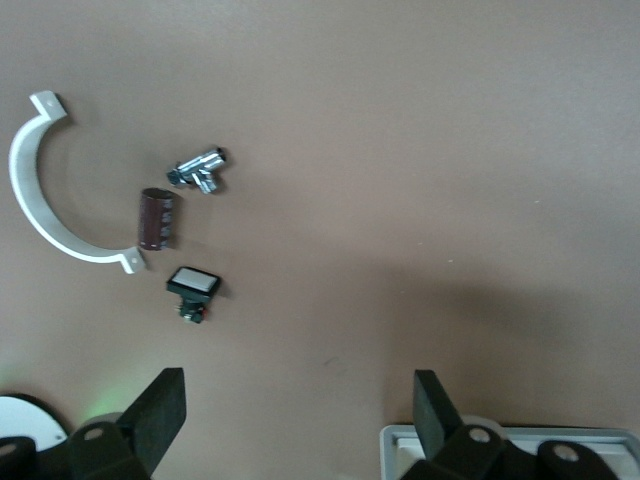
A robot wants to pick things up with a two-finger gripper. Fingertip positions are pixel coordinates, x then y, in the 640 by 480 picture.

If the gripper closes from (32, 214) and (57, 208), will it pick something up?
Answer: Yes

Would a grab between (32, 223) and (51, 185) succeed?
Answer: Yes

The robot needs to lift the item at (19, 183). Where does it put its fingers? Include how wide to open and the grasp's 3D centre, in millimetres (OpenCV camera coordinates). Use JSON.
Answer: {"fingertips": [[16, 132], [44, 166]], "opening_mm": 42, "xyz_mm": [-311, -101, 409]}

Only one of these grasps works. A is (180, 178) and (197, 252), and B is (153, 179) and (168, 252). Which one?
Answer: B

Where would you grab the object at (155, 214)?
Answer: [[147, 177], [173, 253]]

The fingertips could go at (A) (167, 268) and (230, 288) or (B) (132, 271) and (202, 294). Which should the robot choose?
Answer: A

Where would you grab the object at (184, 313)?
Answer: [[162, 274], [232, 297]]

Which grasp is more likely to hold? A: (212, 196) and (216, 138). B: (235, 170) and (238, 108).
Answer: A

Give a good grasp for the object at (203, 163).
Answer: [[192, 146], [216, 199]]

